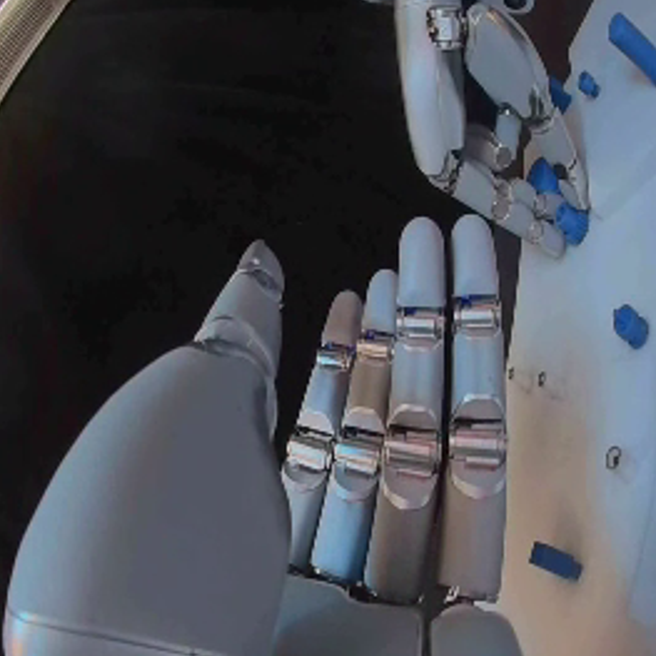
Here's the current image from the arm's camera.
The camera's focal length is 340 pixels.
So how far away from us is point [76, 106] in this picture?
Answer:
It's roughly 67.7 centimeters from the lens.
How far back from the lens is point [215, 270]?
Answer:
I'd say 61.8 centimeters.
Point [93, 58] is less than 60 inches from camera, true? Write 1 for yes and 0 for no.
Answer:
1
